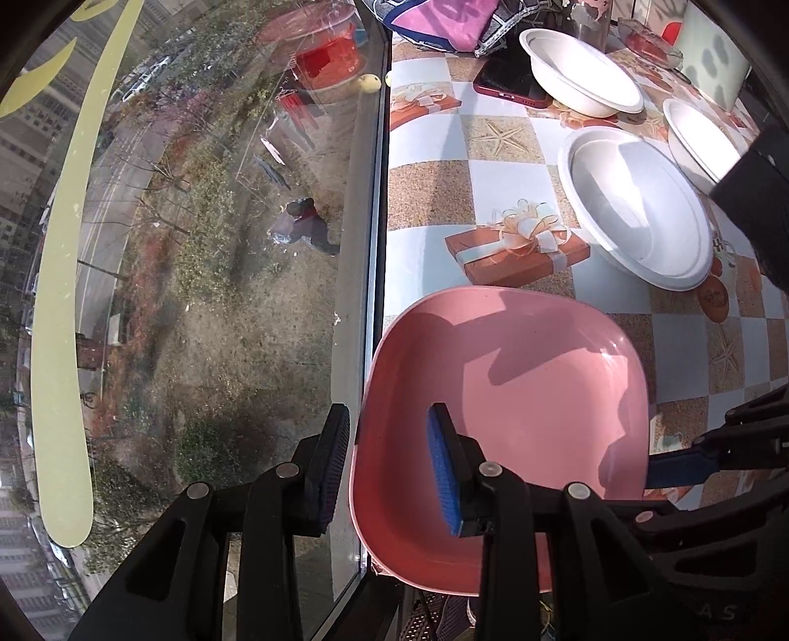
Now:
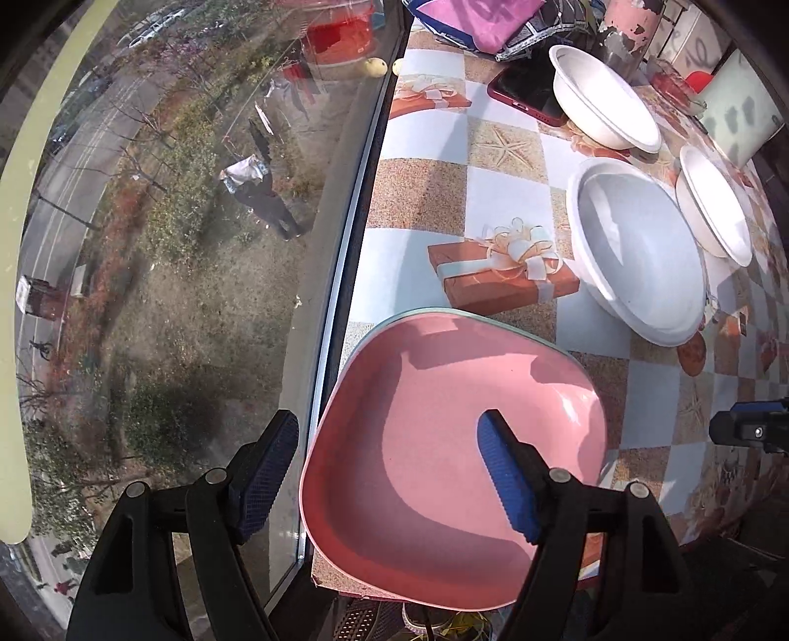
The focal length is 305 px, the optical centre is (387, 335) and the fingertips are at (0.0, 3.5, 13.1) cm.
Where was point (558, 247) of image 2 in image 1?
[564, 219]
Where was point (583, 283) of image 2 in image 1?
[593, 248]
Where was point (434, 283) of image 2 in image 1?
[456, 269]
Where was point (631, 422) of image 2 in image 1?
[664, 375]
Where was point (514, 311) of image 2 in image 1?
[533, 284]
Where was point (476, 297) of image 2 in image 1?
[496, 276]
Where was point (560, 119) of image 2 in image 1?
[545, 100]
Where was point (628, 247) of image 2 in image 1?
[631, 207]
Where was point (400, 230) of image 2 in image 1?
[417, 228]
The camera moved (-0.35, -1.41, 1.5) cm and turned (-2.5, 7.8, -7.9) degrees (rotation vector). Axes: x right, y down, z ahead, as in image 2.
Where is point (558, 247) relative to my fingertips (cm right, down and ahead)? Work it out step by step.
Match in image 1: (564, 219)
Lens distortion: too large to triangulate
Estimated depth: about 16.7 cm
Right of the camera: about 10.9 cm
Down from the camera: about -5.6 cm
Offset = (right, down, depth) - fingertips = (10.9, -5.6, 16.7) - (0.0, 3.5, 13.1) = (10.9, -9.1, 3.6) cm
Is that point where the fingertips would close? no
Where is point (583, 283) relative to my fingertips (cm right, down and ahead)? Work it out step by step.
Match in image 1: (593, 248)
Lens distortion: too large to triangulate
Estimated depth: about 16.2 cm
Right of the camera: about 12.4 cm
Down from the camera: about -3.3 cm
Offset = (right, down, depth) - fingertips = (12.4, -3.3, 16.2) - (0.0, 3.5, 13.1) = (12.4, -6.8, 3.1) cm
Is that point where the fingertips would close? no
